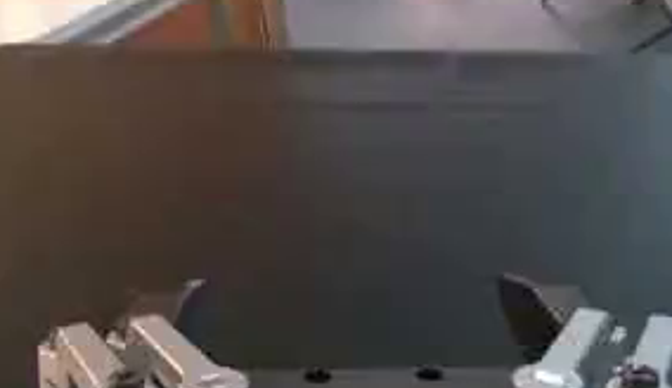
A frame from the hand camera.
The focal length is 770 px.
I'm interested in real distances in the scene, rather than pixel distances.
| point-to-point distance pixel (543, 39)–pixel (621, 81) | 2637 millimetres |
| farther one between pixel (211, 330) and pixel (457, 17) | pixel (457, 17) |
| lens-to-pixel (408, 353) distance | 362 millimetres |
